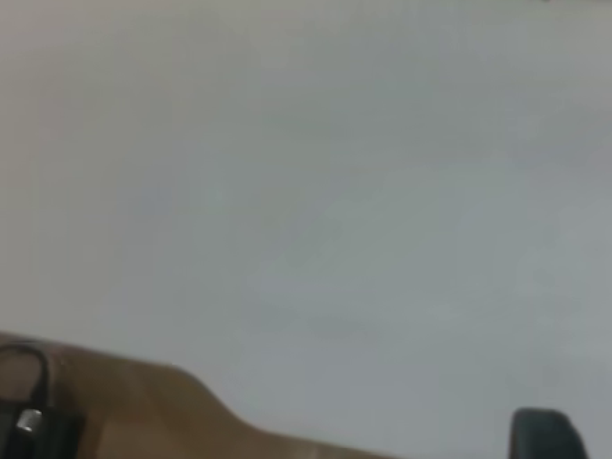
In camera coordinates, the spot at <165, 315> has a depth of 47 cm.
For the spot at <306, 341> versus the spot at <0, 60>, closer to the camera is the spot at <306, 341>.
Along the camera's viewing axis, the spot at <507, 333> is 45 cm out.
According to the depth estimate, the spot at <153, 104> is 51 cm from the camera.
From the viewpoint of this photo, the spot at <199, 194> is 49 cm away.
